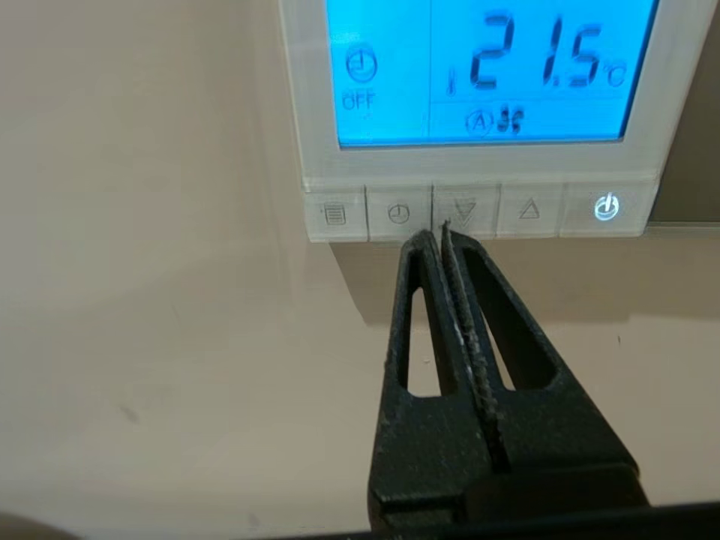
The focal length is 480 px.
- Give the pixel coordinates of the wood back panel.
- No wood back panel in view, so I can't say.
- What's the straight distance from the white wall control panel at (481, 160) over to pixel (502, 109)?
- 12 millimeters
